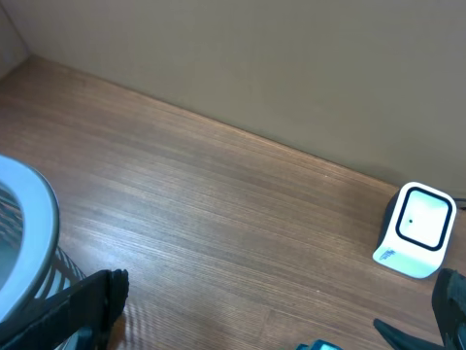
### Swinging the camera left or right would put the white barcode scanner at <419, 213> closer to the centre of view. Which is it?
right

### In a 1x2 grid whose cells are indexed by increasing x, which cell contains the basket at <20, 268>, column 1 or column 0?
column 0

